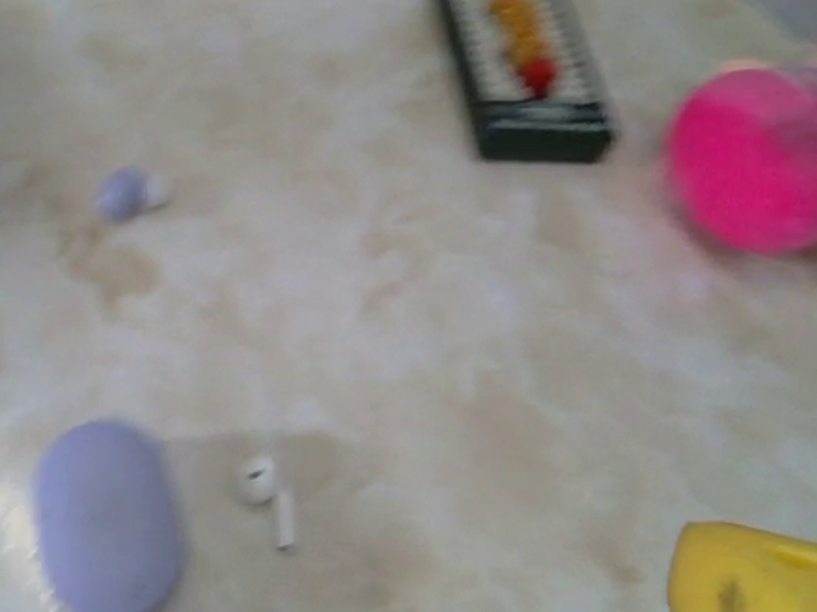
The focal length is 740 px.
To bring the plush toy seen at <784, 153> into line with the stationary gripper, toward which side of the picture should it be moved?
Answer:
left
Hey, if I nudge the gripper 10 cm forward, are the fingertips going to end up past the plush toy seen at <784, 153>? True or false?
Answer:
False.
